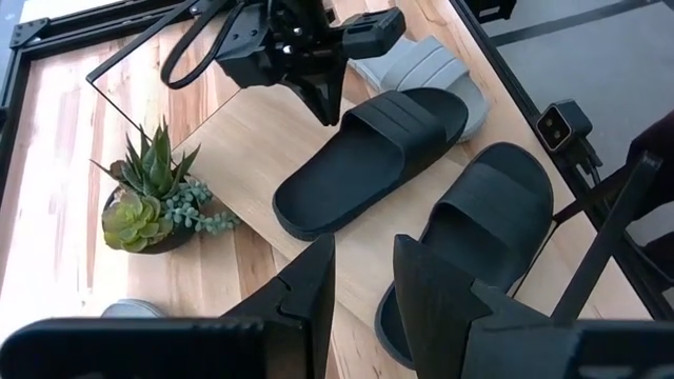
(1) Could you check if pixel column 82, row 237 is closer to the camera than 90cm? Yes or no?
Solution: yes
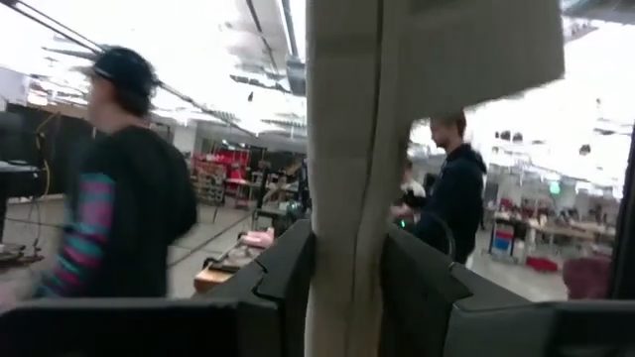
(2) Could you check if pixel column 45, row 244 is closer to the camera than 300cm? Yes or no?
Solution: no
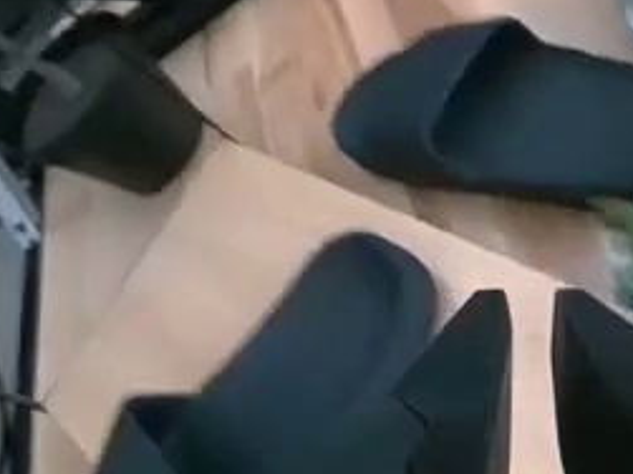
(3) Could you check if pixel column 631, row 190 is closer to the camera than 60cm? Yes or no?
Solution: yes
